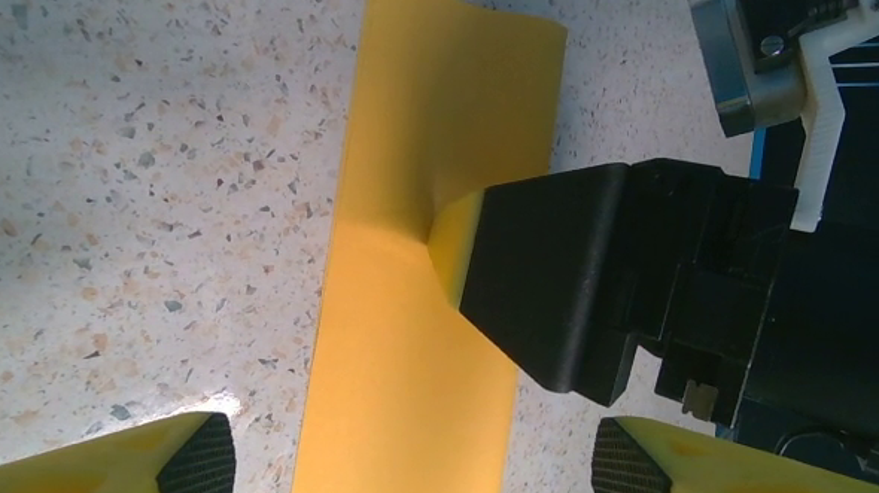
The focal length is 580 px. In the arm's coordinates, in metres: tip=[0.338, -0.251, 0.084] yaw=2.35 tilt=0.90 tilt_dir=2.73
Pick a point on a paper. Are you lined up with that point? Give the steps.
Paper: pixel (407, 423)
Where the gripper would land if lowered straight down: (183, 334)
Gap right in the picture: about 0.082 m
Gap up in the picture: about -0.057 m
Picture right, in the arm's axes = (cos(yaw), sin(yaw)) = (cos(2.35), sin(2.35)) = (-0.703, 0.711)
Picture up, in the arm's axes = (-sin(yaw), cos(yaw)) = (-0.711, -0.703)
Move = gap right * picture right + gap up * picture up = 0.082 * (-0.703, 0.711) + (-0.057) * (-0.711, -0.703) = (-0.017, 0.098) m
Target = tip + move = (0.338, -0.251) + (-0.017, 0.098) = (0.321, -0.153) m
Distance to move = sqrt((-0.017)^2 + 0.098^2) = 0.099 m
Lined up (within 0.02 m)? 0.099 >= 0.02, so no
